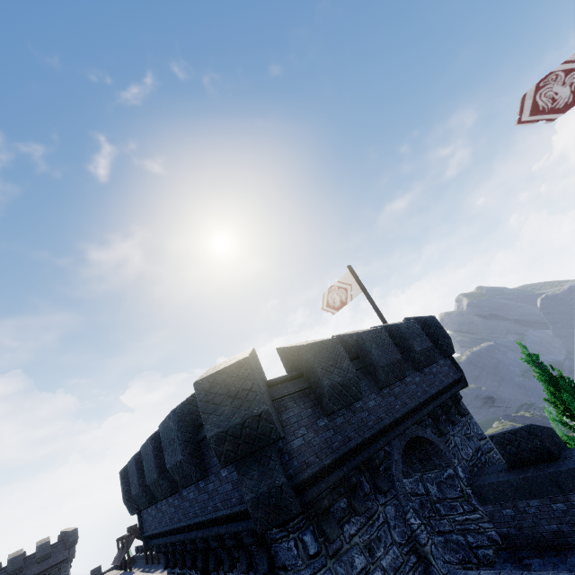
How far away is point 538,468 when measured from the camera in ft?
26.2

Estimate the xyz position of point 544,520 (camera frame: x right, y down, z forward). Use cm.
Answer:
(687, 622, 768)

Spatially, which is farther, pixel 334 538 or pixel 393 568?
pixel 393 568

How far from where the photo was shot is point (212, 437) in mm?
5848

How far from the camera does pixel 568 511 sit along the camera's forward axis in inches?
289

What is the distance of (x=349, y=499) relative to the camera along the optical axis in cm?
674

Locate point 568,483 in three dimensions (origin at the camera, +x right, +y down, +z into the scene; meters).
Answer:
(7.14, 4.99, 7.31)

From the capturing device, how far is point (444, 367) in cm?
1188

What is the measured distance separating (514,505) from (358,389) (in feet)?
18.4

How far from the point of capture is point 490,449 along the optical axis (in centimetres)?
1100

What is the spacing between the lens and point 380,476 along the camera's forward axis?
747 centimetres

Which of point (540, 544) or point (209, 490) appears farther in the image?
point (540, 544)

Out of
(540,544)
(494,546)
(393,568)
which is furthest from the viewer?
(494,546)

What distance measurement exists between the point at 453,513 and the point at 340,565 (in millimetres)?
5787

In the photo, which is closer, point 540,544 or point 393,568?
point 393,568

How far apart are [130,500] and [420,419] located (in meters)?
12.2

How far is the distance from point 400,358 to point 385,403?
5.49 feet

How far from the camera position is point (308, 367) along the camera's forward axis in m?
7.58

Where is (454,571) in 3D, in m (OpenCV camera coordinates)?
(3.96, 6.76, 6.83)

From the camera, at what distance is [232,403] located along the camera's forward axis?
6.03 meters

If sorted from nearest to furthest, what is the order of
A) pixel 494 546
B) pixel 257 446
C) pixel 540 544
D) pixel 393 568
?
pixel 257 446
pixel 393 568
pixel 540 544
pixel 494 546

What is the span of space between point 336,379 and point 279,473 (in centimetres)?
263

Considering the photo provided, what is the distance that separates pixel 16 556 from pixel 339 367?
5176 cm
